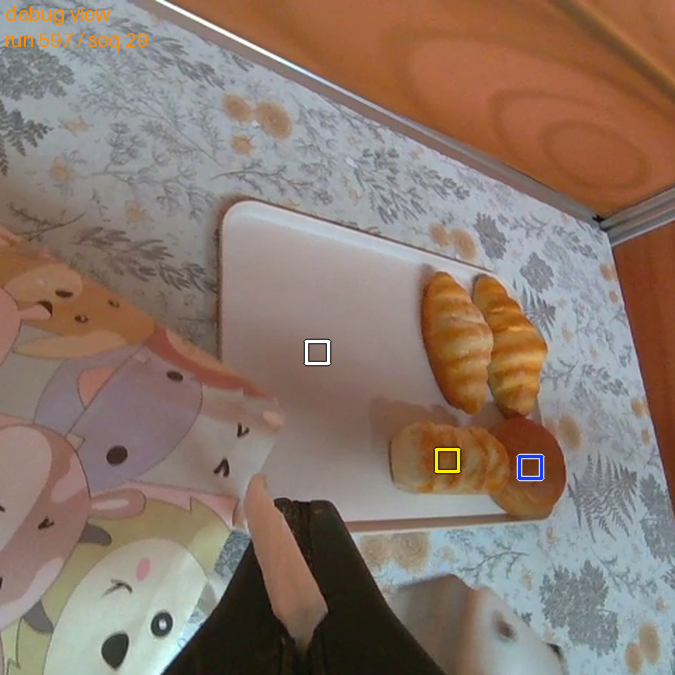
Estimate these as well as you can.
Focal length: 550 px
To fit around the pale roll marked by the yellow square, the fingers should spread 5.5 cm.
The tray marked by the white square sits 46.5 cm from the camera.
